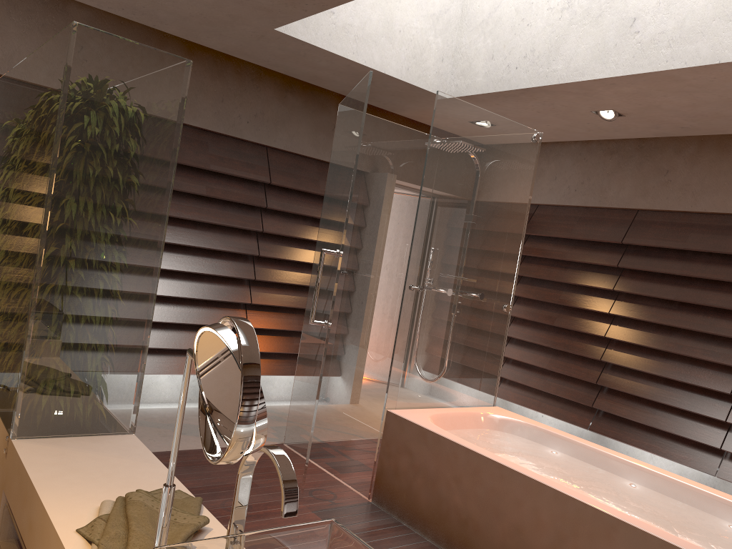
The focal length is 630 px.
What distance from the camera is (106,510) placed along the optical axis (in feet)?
4.76

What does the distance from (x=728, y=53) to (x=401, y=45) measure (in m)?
1.99

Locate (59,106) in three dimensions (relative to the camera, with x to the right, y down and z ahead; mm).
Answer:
(-862, -472, 1784)

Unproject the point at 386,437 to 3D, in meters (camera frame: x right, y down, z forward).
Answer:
(0.11, 0.86, 3.34)

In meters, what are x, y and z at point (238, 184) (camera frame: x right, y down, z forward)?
(-0.97, -0.68, 4.82)

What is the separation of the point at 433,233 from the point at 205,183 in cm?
201

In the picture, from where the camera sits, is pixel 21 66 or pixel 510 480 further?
pixel 510 480

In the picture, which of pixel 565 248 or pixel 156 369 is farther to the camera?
pixel 565 248

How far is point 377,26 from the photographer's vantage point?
13.6 feet

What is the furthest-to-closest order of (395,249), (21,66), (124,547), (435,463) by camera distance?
(395,249), (435,463), (21,66), (124,547)

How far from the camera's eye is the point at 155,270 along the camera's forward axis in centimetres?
200

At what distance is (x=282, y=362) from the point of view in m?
5.24

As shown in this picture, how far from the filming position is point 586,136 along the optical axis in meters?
5.05

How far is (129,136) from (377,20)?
2666mm

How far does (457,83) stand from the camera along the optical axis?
4513mm

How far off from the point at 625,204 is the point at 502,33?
1798 millimetres

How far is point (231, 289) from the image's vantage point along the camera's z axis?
487 centimetres

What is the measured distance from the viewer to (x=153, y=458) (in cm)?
185

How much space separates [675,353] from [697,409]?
0.41 m

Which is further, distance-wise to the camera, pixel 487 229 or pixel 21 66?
pixel 487 229

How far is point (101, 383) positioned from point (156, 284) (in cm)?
34

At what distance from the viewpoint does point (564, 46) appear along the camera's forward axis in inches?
151

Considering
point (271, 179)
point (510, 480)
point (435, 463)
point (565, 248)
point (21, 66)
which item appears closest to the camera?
point (21, 66)
